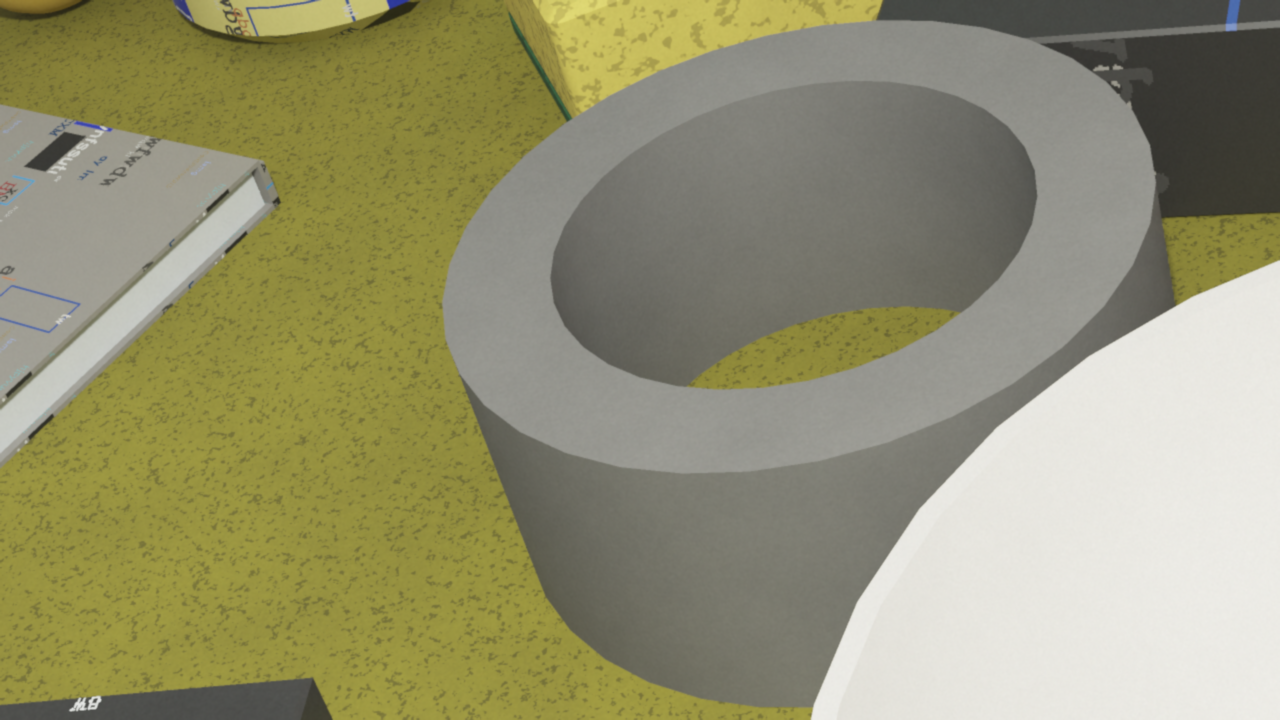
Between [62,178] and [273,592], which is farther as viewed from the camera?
[62,178]

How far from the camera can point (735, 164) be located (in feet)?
1.421

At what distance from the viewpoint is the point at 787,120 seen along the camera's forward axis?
42.9 cm

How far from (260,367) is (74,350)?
1.48 inches

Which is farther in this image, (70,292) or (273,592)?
(70,292)

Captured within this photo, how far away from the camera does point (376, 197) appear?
52.1 cm

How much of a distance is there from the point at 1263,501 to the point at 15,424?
0.807 ft

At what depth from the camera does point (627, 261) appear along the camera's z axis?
0.429m

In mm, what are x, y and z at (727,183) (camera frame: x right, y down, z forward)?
(15, -30, 435)

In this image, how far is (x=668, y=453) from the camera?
0.362 meters

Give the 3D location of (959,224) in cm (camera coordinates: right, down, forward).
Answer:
(5.3, -2.3, 43.2)

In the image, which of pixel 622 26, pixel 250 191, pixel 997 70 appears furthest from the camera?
pixel 250 191

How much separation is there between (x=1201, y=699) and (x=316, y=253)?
9.10 inches

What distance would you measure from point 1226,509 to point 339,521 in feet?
0.545

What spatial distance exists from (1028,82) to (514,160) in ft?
0.459

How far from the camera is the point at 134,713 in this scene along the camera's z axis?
34.7 cm

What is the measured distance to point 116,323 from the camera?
1.645 feet

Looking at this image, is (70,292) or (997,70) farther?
(70,292)

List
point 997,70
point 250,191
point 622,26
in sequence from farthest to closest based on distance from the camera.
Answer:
point 250,191
point 622,26
point 997,70

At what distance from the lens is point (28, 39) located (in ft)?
2.009

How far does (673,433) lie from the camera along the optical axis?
1.197ft

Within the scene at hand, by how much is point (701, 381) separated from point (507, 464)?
70 mm

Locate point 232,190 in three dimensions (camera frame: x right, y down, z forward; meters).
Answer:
(-0.082, -0.034, 0.520)
